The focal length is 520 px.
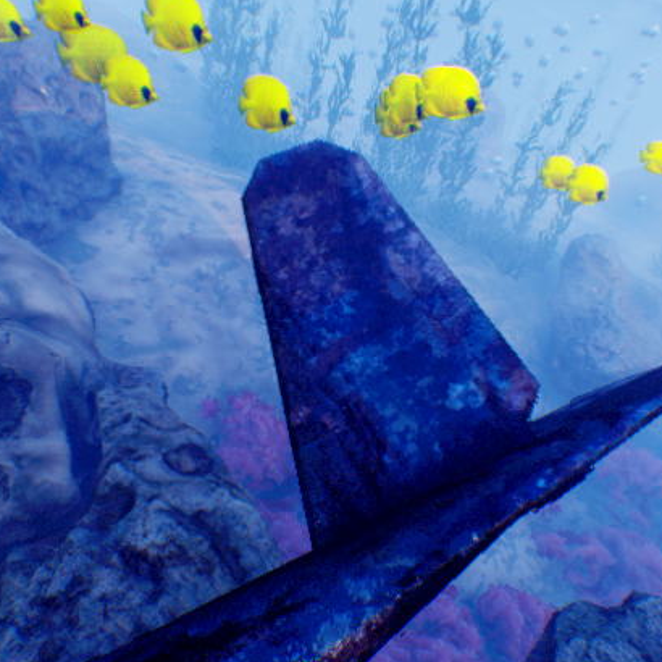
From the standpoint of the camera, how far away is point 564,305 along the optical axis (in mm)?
14836

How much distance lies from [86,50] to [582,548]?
11188 mm

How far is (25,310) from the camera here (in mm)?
6428

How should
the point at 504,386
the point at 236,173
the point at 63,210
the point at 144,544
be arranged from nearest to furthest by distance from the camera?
the point at 504,386 → the point at 144,544 → the point at 63,210 → the point at 236,173

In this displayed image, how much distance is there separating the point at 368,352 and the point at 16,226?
811cm

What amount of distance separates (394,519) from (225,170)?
1480 cm

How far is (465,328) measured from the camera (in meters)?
3.29

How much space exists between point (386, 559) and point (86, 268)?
28.4 ft

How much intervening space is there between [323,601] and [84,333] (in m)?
5.86

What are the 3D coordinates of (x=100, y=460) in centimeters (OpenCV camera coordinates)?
(-199, 112, 461)

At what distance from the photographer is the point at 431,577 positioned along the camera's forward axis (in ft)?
7.42

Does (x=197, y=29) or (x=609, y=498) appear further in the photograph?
(x=609, y=498)

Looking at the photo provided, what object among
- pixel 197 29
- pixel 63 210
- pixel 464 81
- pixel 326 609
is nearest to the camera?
pixel 326 609

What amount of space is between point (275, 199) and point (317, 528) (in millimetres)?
2103

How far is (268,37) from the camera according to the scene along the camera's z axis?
18.8m

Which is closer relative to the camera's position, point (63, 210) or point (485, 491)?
point (485, 491)

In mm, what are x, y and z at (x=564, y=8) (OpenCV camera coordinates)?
(23764, -32779, 50712)

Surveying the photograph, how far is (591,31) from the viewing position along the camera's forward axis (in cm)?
5953

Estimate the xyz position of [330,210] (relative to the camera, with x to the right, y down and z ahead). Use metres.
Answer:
(0.00, -0.83, 3.50)

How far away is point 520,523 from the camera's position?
10580mm

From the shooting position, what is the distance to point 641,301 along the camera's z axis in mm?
16191

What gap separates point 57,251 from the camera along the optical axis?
9351mm

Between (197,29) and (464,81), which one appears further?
(464,81)
